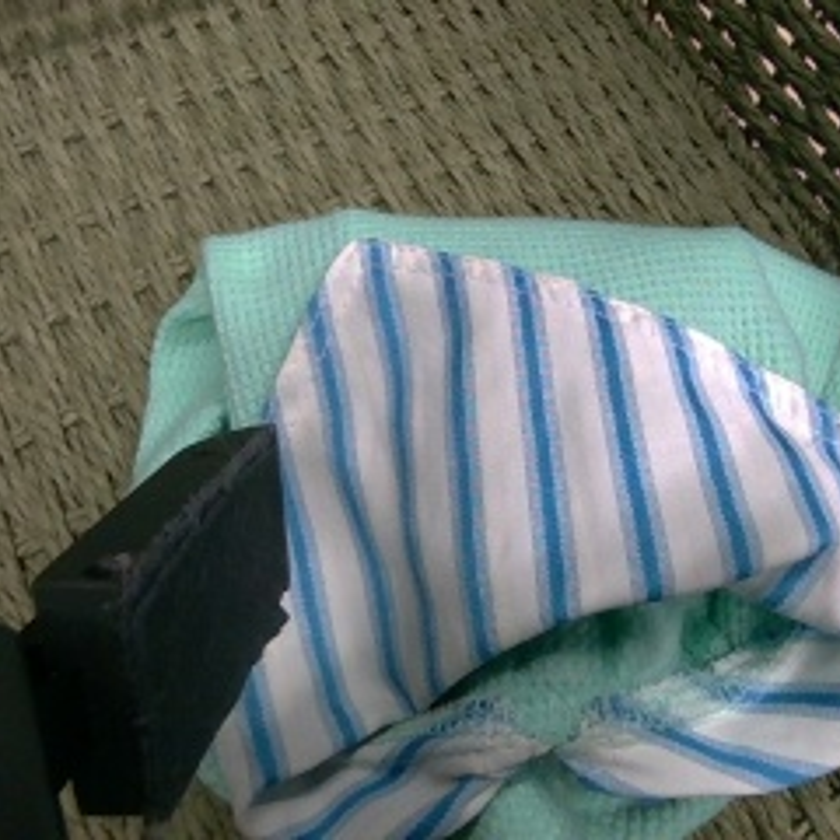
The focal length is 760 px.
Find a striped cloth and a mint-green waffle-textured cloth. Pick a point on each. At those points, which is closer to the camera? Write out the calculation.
Striped cloth: at (554, 467), depth ~ 13.4 cm
Mint-green waffle-textured cloth: at (719, 281), depth ~ 15.7 cm
Compare the depths: 13.4 < 15.7
Closer to the camera: striped cloth
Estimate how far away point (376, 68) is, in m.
0.217
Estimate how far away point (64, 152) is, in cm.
19.8
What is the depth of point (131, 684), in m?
0.063
